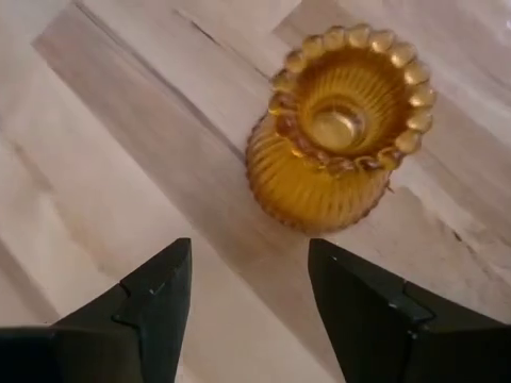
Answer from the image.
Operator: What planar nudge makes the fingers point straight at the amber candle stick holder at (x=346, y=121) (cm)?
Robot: right by 2.2 cm, then up by 4.2 cm
